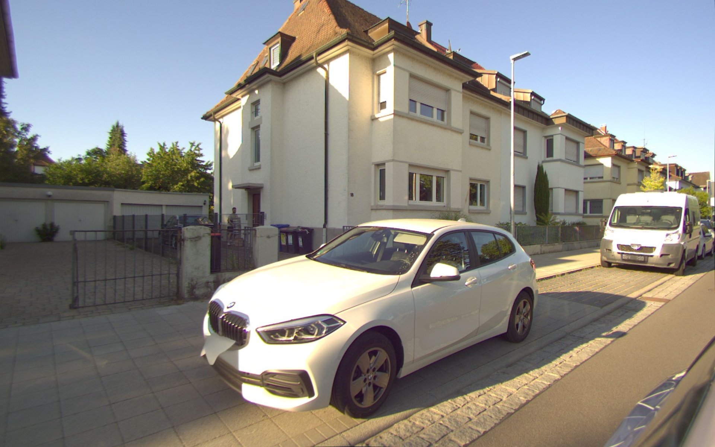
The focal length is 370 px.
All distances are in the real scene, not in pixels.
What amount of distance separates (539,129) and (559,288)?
1675cm

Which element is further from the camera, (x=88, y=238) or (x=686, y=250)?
(x=88, y=238)

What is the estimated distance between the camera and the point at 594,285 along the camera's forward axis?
855 cm

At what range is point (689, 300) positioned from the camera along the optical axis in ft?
23.5

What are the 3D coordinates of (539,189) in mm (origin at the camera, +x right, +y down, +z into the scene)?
(10561, -1617, 20920)

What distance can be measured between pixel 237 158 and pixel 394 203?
400 inches

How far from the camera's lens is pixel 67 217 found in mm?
19721

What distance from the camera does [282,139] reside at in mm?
15412

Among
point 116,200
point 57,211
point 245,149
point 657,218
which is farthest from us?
point 116,200

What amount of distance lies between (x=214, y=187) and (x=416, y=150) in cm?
1314

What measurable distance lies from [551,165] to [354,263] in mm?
21213

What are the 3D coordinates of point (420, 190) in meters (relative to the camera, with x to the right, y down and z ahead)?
(2.47, -1.00, 13.50)

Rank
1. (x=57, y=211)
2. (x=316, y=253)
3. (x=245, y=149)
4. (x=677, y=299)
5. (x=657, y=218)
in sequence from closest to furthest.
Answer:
(x=316, y=253), (x=677, y=299), (x=657, y=218), (x=245, y=149), (x=57, y=211)

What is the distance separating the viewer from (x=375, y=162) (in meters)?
13.0

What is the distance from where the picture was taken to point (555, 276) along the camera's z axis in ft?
31.4

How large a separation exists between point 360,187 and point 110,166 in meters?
25.0

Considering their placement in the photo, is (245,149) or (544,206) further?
(544,206)

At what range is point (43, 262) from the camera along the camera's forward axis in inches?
416

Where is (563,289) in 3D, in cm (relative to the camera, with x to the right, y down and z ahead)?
(454, 145, 798)

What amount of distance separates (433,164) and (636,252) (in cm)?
674

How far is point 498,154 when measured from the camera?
61.7 feet

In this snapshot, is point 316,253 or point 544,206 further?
point 544,206

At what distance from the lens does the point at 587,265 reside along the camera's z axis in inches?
456
